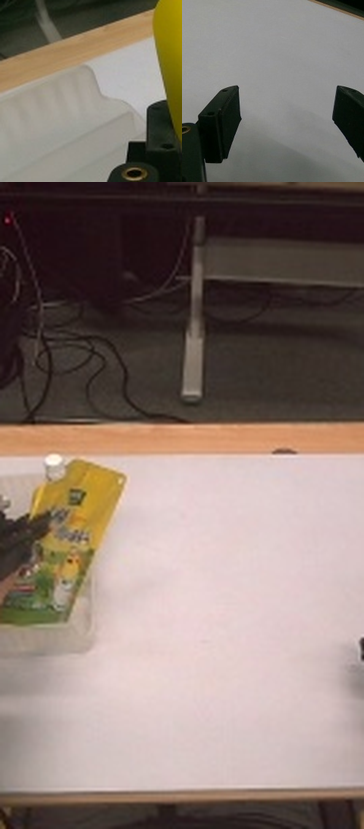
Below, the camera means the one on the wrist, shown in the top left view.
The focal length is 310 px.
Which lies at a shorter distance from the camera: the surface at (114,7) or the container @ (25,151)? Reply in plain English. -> Between the surface at (114,7) and the container @ (25,151), the one that comes first in depth is the container @ (25,151).
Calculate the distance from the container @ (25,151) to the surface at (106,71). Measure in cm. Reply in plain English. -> Measured in 3D, the distance from the container @ (25,151) to the surface at (106,71) is 15 cm.
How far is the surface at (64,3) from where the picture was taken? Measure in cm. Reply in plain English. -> Seen from the camera, the surface at (64,3) lies at a depth of 180 cm.
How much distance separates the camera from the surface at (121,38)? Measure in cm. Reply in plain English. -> From where the picture was taken, the surface at (121,38) is about 44 cm away.
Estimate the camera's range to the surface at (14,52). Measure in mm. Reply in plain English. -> The surface at (14,52) lies at roughly 1559 mm from the camera.
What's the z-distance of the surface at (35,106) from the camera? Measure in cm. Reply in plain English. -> The depth of the surface at (35,106) is 25 cm.
